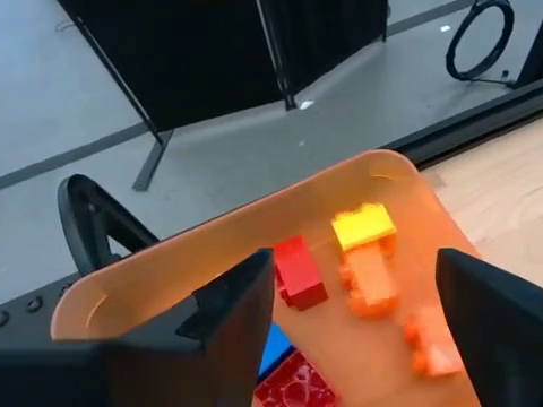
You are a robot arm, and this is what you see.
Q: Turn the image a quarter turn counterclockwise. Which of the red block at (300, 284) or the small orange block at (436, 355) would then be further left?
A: the red block
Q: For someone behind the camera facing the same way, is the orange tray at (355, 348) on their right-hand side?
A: yes
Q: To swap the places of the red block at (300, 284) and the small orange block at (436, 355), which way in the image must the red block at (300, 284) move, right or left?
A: right
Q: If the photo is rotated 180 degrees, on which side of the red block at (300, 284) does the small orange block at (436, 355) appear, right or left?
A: left
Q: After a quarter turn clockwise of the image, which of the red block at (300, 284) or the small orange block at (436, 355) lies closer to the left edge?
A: the small orange block
